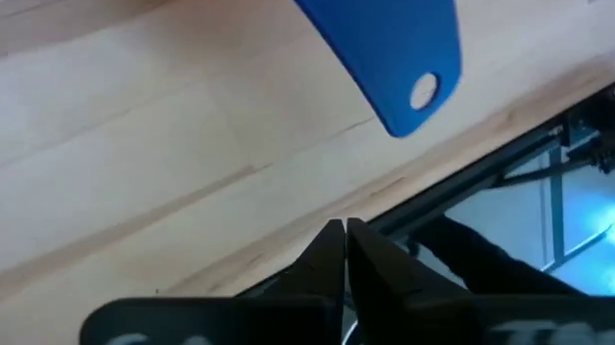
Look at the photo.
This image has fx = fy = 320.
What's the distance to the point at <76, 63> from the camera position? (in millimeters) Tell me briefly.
The point at <76, 63> sits about 122 mm away.
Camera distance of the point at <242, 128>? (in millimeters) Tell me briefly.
Estimated at 152 mm.
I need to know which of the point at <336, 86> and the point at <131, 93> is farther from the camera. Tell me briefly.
The point at <336, 86> is the farther one.
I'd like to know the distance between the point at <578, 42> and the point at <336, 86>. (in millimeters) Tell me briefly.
I'd say 157 mm.
